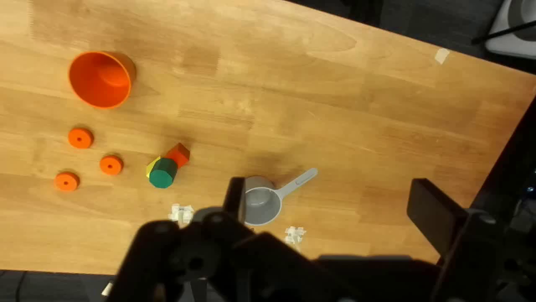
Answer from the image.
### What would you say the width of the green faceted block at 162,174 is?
4cm

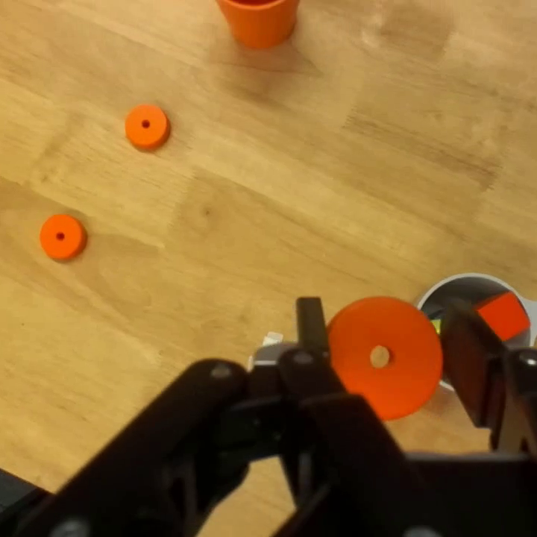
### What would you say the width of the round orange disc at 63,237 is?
4cm

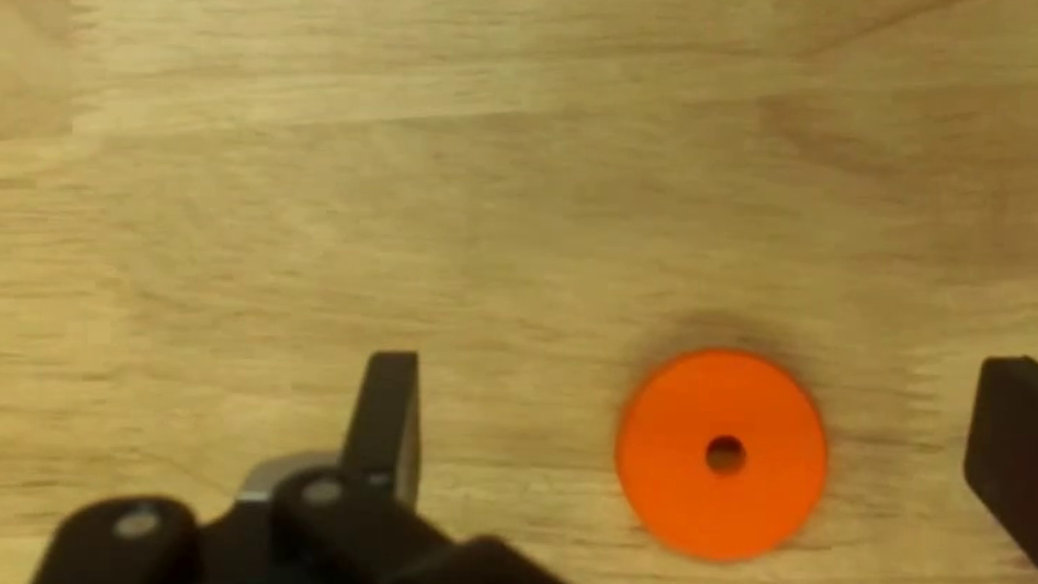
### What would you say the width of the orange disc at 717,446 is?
4cm

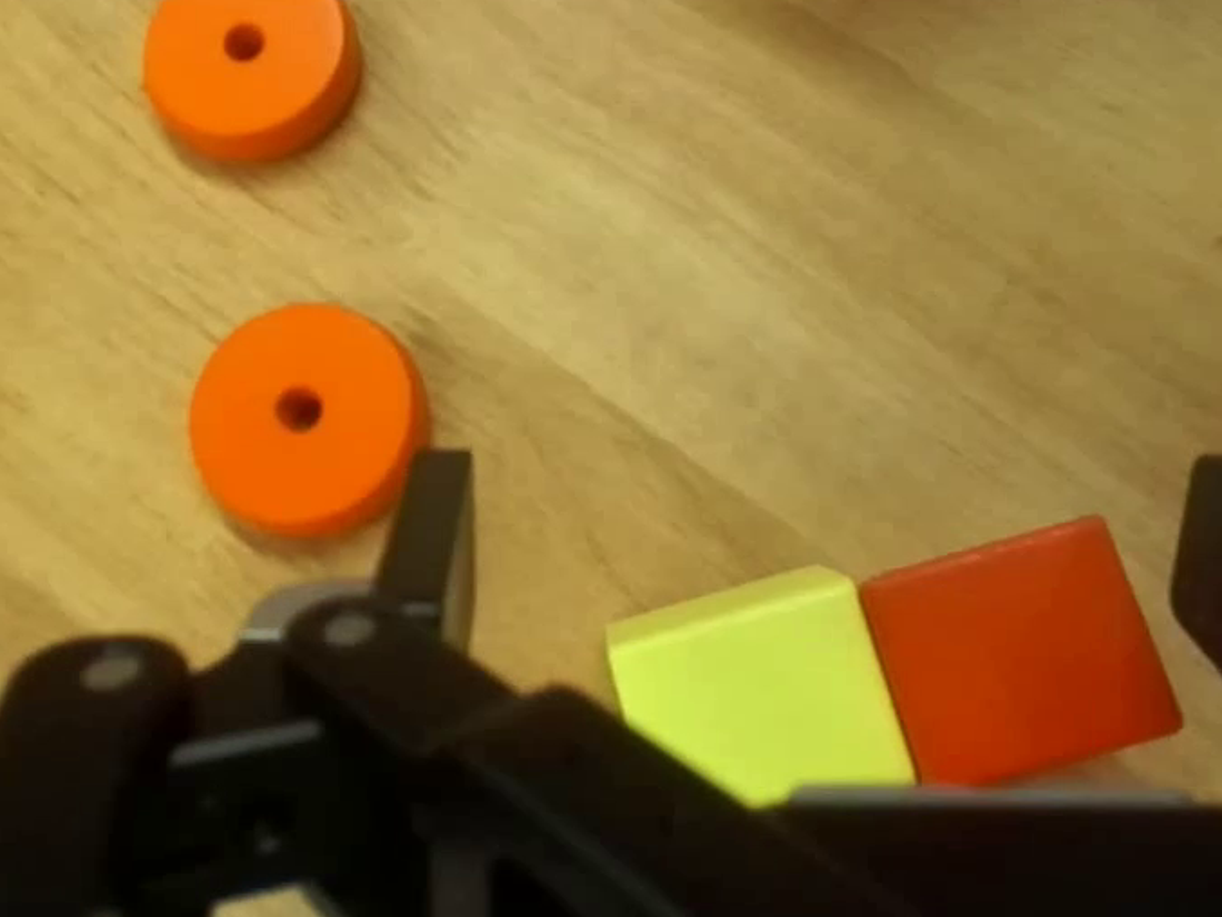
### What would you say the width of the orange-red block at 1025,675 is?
3cm

